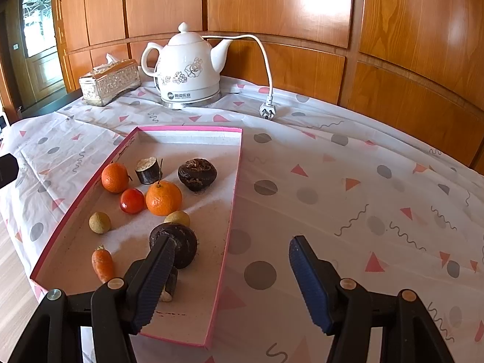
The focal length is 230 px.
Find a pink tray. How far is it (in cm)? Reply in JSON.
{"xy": [184, 320], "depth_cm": 15.9}
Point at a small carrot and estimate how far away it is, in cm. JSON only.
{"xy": [102, 262], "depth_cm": 17.7}
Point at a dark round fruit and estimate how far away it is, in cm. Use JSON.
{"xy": [196, 173], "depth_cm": 26.9}
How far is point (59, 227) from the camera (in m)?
0.19
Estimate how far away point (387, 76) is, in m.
0.35
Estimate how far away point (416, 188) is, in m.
0.29
